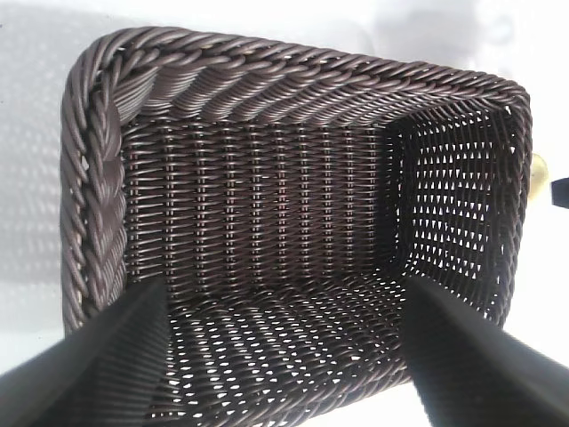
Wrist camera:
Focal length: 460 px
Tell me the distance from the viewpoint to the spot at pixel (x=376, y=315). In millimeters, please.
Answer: about 301 millimeters
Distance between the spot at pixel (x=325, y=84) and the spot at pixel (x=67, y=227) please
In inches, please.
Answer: about 5.1 inches
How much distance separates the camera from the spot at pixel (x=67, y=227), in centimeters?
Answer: about 16.8 centimeters
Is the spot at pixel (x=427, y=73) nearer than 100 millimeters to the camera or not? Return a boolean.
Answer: false
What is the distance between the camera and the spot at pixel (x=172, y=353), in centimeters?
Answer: about 24.6 centimeters
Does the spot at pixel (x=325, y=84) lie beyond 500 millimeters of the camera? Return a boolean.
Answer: false
